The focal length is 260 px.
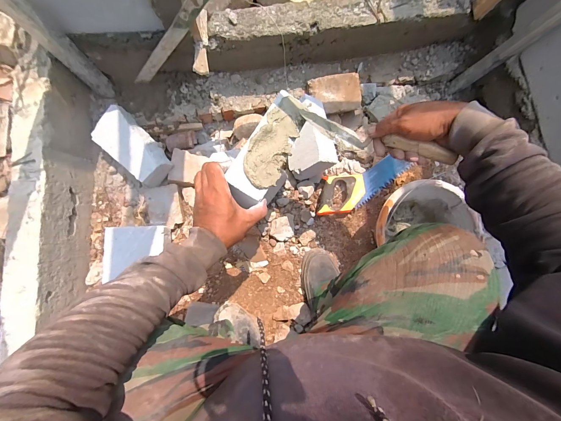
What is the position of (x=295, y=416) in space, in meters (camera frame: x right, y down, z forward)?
(0.013, 0.173, 0.222)

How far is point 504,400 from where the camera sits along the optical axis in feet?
0.666

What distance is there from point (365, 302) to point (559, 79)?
772 millimetres

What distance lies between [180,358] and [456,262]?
38.7cm

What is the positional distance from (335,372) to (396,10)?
842 mm

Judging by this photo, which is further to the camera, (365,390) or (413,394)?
(365,390)

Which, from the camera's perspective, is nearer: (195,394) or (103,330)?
(103,330)

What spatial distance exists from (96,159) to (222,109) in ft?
1.287

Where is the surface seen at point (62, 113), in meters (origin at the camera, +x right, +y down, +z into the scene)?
(-0.531, -0.235, 0.640)

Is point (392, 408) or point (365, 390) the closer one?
point (392, 408)

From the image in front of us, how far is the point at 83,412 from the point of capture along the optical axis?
25.0 centimetres

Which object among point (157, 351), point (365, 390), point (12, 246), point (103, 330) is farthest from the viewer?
point (12, 246)

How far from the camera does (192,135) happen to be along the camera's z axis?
0.817 meters

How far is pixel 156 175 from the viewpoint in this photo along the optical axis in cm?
71.4

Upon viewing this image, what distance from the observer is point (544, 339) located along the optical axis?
9.46 inches

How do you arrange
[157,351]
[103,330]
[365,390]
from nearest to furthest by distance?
[365,390], [103,330], [157,351]

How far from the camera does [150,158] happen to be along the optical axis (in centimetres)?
68.2

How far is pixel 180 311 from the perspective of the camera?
71.9 centimetres

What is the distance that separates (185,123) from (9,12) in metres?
0.401

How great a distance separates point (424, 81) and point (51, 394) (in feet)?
3.604

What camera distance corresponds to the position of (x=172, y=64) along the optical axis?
72.1 cm

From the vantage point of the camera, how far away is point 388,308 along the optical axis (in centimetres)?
34.0

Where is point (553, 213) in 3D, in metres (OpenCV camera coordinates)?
(0.316, 0.003, 0.305)
